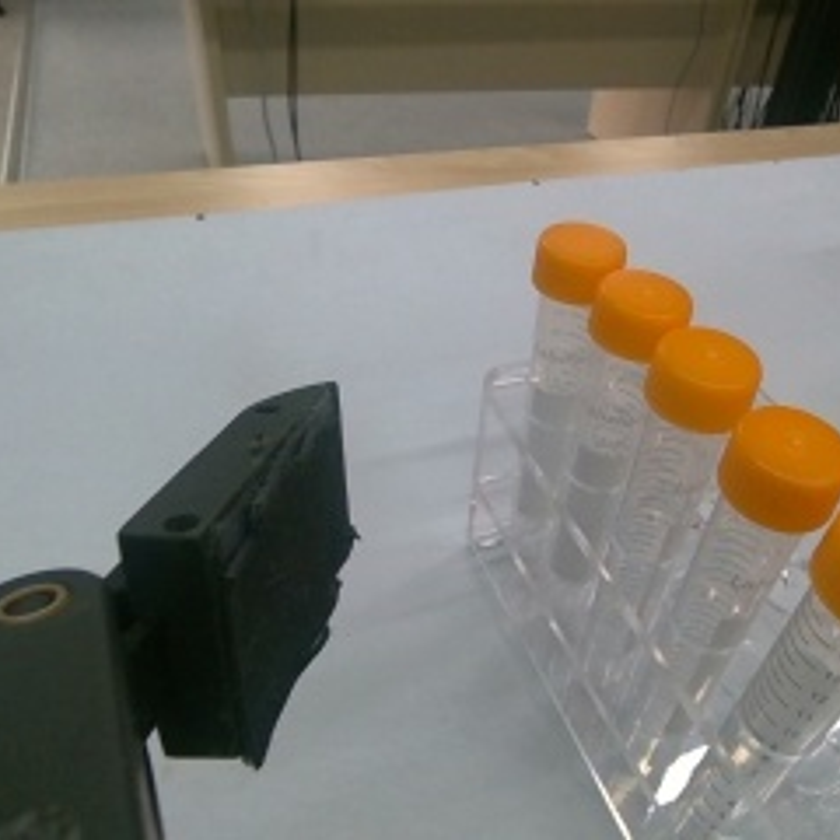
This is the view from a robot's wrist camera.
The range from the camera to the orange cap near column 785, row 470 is 122mm.
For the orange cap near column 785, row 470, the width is 19mm.
